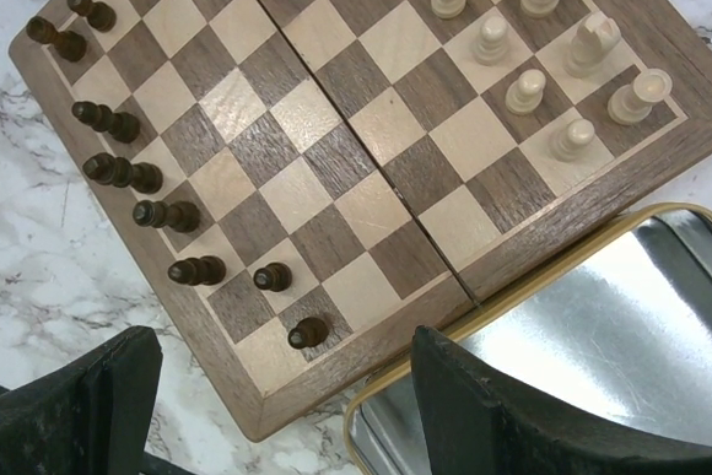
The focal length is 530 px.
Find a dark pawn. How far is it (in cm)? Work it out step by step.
Pixel: (93, 10)
Edges: (68, 0), (113, 22)
Size in pixels = sqrt((113 - 68)^2 + (22 - 0)^2) = 50 px
Actual size: about 2.6 cm
Distance from the camera = focal length * actual size / size in pixels = 530 * 2.6 / 50 = 27.6 cm
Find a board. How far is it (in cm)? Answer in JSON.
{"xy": [346, 152], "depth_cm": 27.4}
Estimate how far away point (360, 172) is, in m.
0.272
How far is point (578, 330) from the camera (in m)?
0.266
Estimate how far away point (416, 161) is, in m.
0.264
